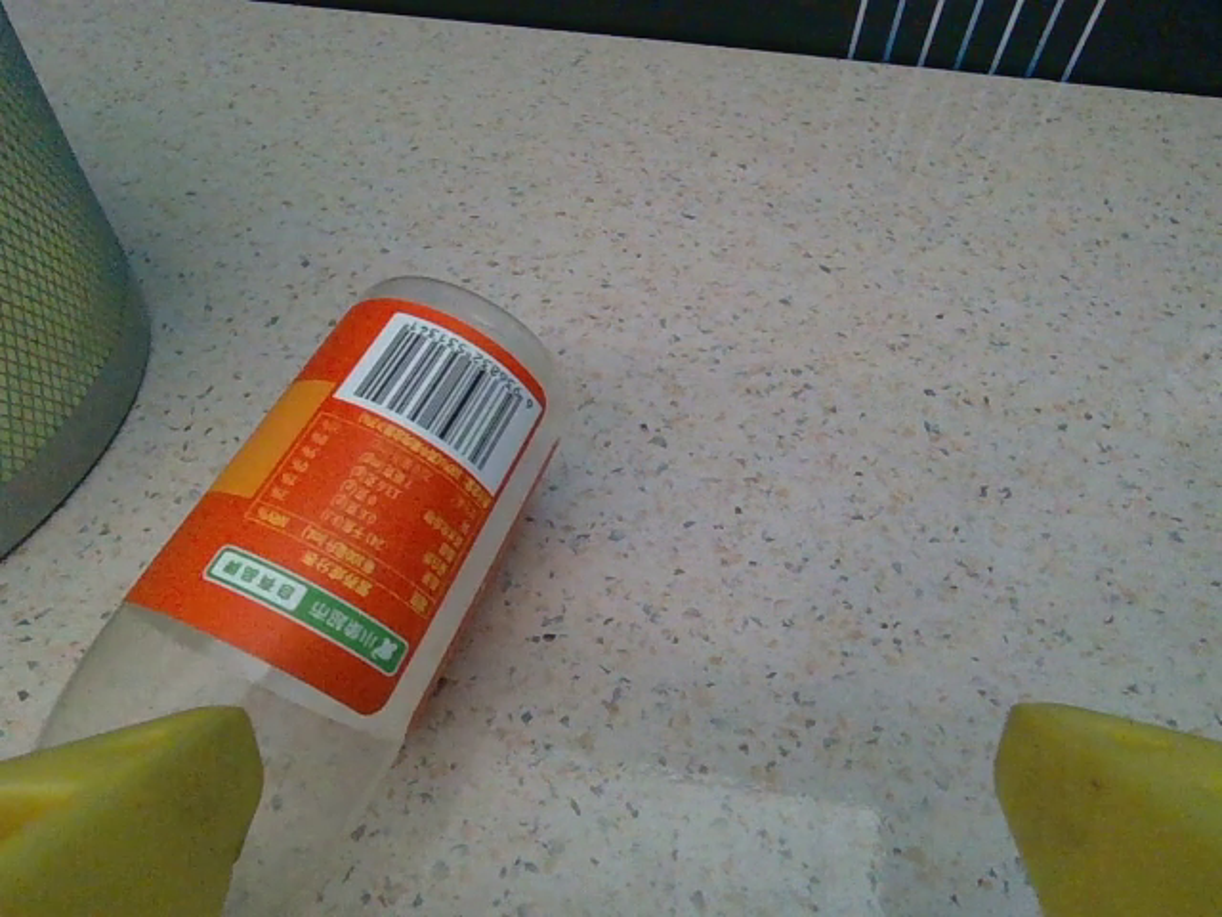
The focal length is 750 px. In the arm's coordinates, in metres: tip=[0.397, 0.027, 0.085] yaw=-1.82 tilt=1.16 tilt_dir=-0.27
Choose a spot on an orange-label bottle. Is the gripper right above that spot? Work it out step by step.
Orange-label bottle: at (319, 554)
Where the gripper would land: (606, 876)
Gap right in the image ≈ -0.051 m
Gap up in the image ≈ 0.037 m
Image right, in the arm's axes = (cos(yaw), sin(yaw)) = (cos(-1.82), sin(-1.82)) = (-0.247, -0.969)
Image up, in the arm's axes = (-sin(yaw), cos(yaw)) = (0.969, -0.247)
Move = gap right * image right + gap up * image up = -0.051 * (-0.247, -0.969) + 0.037 * (0.969, -0.247) = (0.048, 0.040) m
Target = tip + move = (0.397, 0.027) + (0.048, 0.040) = (0.445, 0.067) m
Distance to move = sqrt(0.048^2 + 0.040^2) = 0.062 m
Lined up (within 0.02 m)? 0.062 >= 0.02, so no
